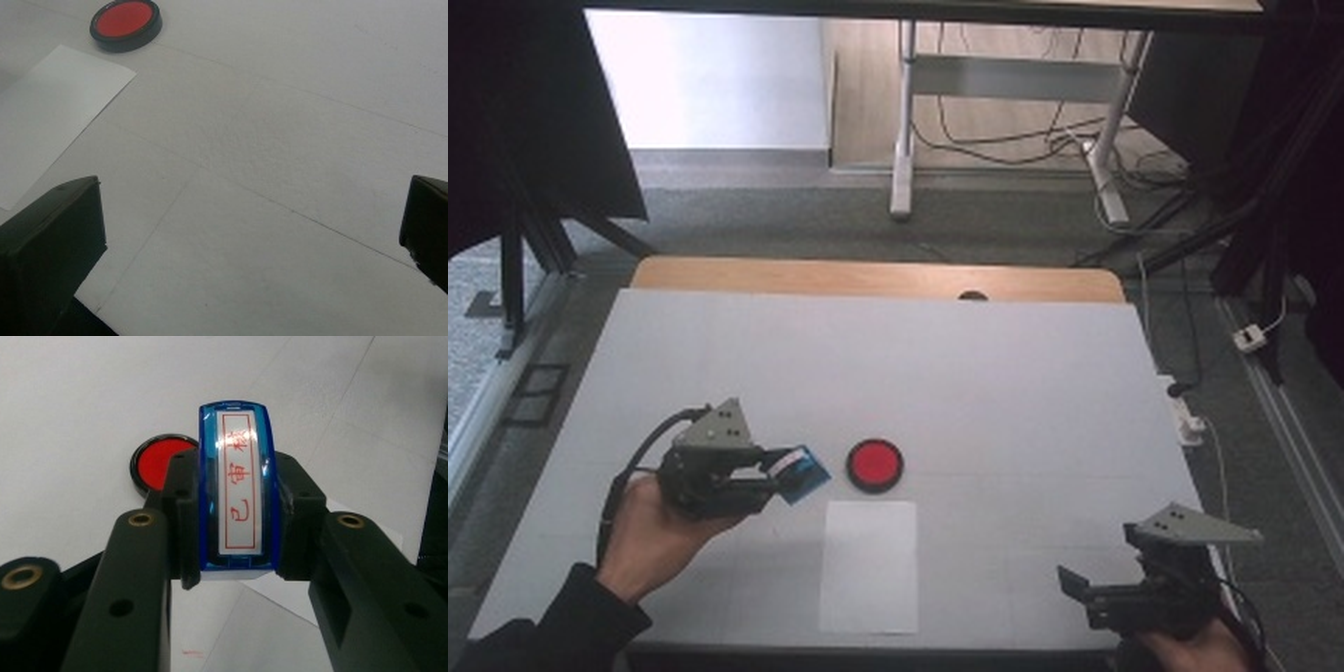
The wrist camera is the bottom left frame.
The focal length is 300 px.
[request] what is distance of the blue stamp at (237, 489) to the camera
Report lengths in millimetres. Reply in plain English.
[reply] Relative to the camera, the blue stamp at (237, 489) sits at a depth of 97 millimetres.
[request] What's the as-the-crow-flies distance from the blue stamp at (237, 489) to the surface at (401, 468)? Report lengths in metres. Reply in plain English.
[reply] Taking depth into account, the blue stamp at (237, 489) and the surface at (401, 468) are 0.26 metres apart.
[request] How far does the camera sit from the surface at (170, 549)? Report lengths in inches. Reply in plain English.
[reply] In camera coordinates, the surface at (170, 549) has a depth of 3 inches.
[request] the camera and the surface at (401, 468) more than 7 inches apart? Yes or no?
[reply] yes
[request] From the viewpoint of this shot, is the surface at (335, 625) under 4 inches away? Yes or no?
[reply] yes
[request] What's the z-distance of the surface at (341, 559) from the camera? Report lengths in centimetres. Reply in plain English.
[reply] The estimated depth of the surface at (341, 559) from the camera is 7 centimetres.
